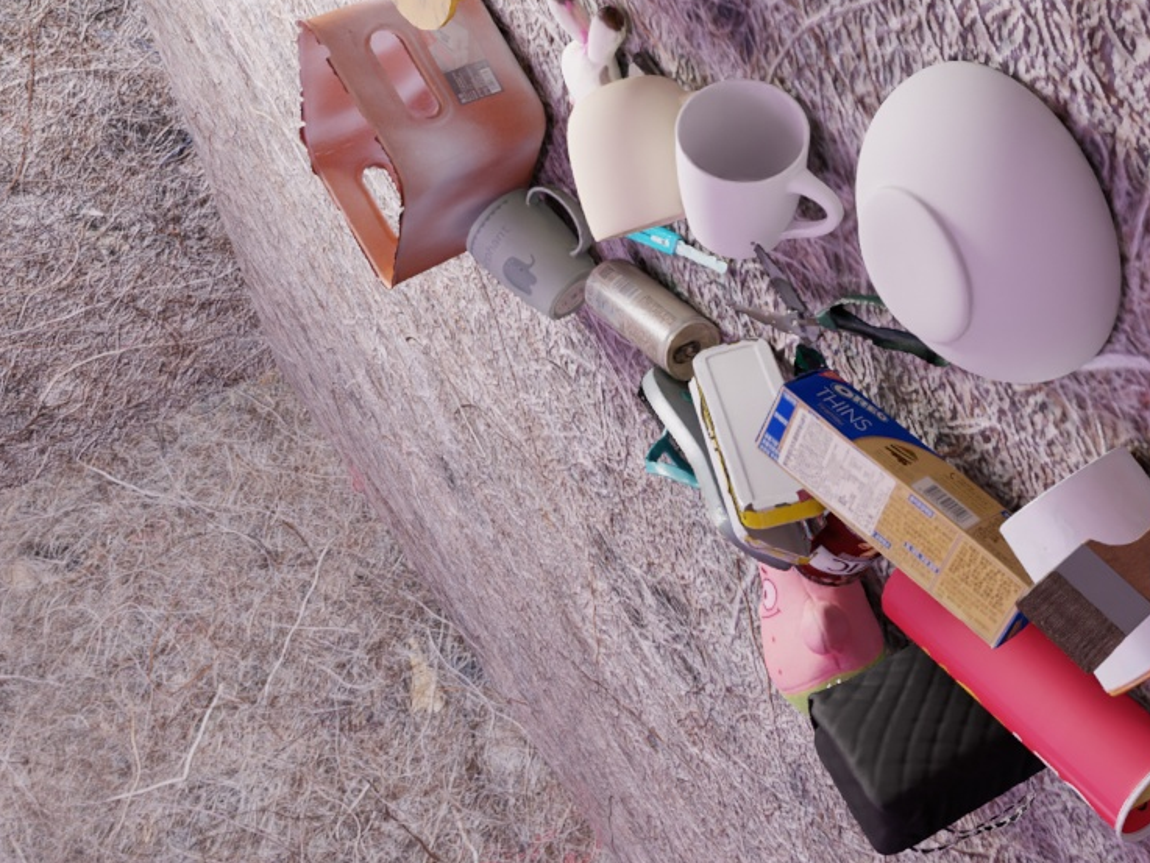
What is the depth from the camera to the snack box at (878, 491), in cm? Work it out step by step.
Opposite edges: (779, 392), (1023, 595)
True size across the view ≈ 19.8 cm
Apparent size = √((1023 − 779)² + (595 − 392)²) = 317 px
Focal length ≈ 1430 px
Depth = focal length × true size / apparent size = 1430 × 19.8 / 317 = 89.3 cm
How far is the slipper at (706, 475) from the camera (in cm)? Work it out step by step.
Opposite edges: (646, 372), (786, 569)
True size across the view ≈ 18.2 cm
Apparent size = √((786 − 646)² + (569 − 372)²) = 242 px
Depth = focal length × true size / apparent size = 1430 × 18.2 / 242 = 107.5 cm
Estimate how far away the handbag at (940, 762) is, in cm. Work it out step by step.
Opposite edges: (863, 833), (1019, 740)
True size across the view ≈ 12.5 cm
Apparent size = √((1019 − 863)² + (833 − 740)²) = 182 px
Depth = focal length × true size / apparent size = 1430 × 12.5 / 182 = 98.2 cm
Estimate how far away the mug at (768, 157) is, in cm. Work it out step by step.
Opposite edges: (722, 81), (771, 249)
True size across the view ≈ 10.9 cm
Apparent size = √((771 − 722)² + (249 − 81)²) = 175 px
Depth = focal length × true size / apparent size = 1430 × 10.9 / 175 = 89.1 cm
